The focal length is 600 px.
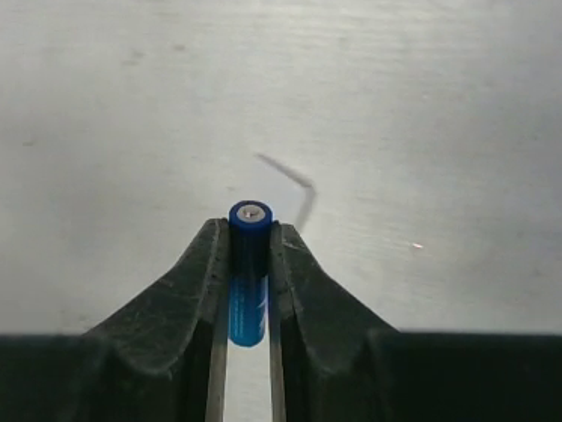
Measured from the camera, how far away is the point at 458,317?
264 millimetres

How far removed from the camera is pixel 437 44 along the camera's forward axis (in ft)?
0.80

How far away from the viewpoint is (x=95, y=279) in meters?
0.32

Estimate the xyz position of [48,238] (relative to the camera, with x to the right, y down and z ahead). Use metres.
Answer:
(-0.130, 0.015, 0.329)

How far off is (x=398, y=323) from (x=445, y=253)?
0.04m

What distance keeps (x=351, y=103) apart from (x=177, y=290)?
0.18 m

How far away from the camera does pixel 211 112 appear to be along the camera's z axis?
0.28m

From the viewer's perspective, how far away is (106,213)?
1.029ft

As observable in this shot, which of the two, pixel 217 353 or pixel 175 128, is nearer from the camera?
pixel 217 353

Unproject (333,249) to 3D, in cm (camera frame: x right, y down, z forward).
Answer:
(2.4, 1.7, 27.7)

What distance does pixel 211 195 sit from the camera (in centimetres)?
29.1

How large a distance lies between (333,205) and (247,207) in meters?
0.13

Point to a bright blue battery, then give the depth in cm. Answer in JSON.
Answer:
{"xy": [246, 275], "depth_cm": 14.3}

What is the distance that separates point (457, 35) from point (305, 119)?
7.4 centimetres

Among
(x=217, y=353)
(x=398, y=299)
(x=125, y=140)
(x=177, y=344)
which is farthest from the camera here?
(x=125, y=140)

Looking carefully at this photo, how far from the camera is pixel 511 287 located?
0.26 metres

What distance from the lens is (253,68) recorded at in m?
0.27

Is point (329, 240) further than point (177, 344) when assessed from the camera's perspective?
Yes
